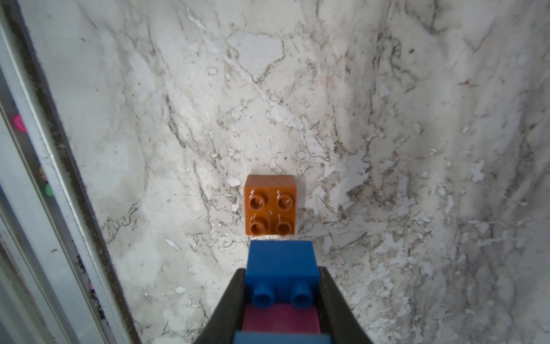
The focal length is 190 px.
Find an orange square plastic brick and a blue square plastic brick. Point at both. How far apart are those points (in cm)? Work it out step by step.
Orange square plastic brick: pixel (270, 205), depth ≈ 11.6 cm
Blue square plastic brick: pixel (283, 256), depth ≈ 8.7 cm
Gap in the image plane ≈ 1.8 cm
Depth gap = 11.6 - 8.7 = 2.9 cm
Distance = √(gap in the image plane² + depth gap²) = √(1.8² + 2.9²) = 3.4 cm
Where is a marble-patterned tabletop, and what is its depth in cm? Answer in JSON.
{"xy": [387, 119], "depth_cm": 12.4}
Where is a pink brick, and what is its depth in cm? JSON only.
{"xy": [279, 318], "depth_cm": 7.4}
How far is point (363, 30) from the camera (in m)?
0.108
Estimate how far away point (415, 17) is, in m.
0.107
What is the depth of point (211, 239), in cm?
14.6
